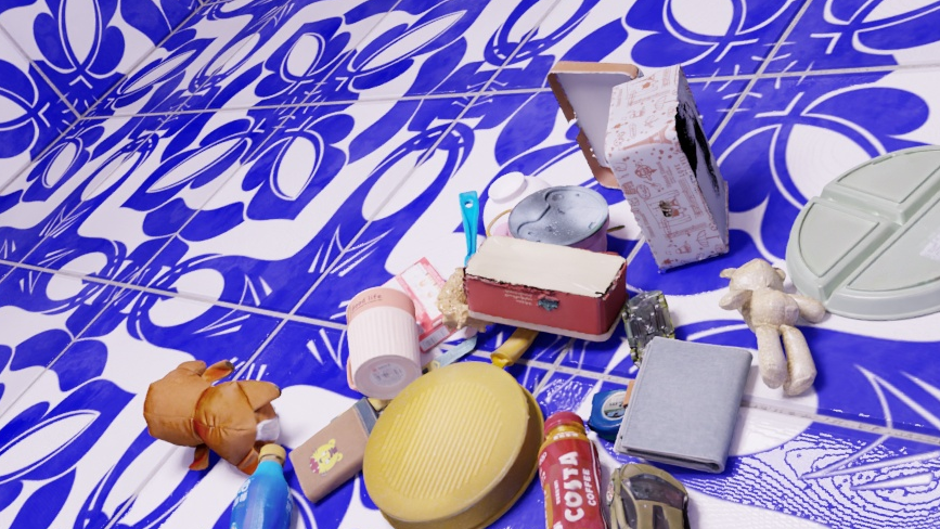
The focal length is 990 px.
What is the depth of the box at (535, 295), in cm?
107.1
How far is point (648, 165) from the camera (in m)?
1.036
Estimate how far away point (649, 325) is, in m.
0.991
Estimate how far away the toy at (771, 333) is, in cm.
92.8
